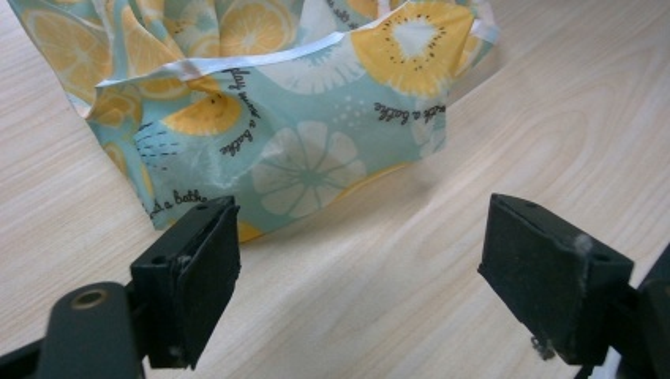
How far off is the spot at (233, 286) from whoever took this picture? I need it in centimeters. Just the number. 8.8
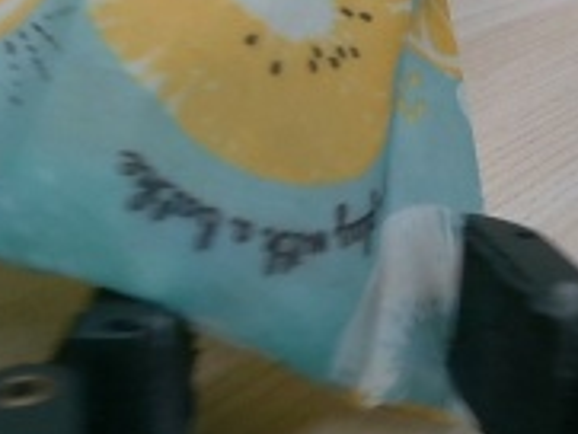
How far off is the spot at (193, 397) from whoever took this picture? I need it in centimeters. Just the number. 8.5
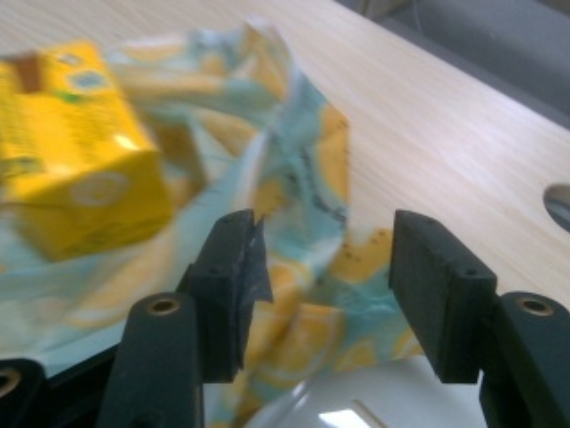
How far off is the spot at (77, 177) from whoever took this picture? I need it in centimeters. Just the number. 11.1
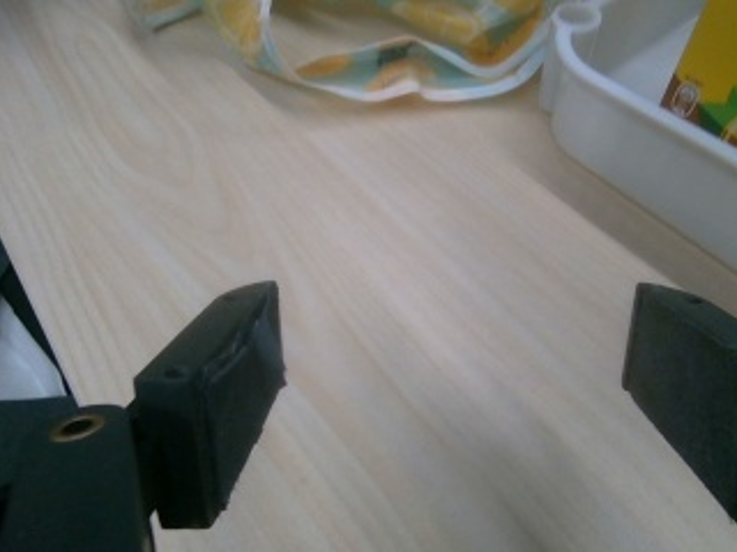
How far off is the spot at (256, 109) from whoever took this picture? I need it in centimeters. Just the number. 21.1
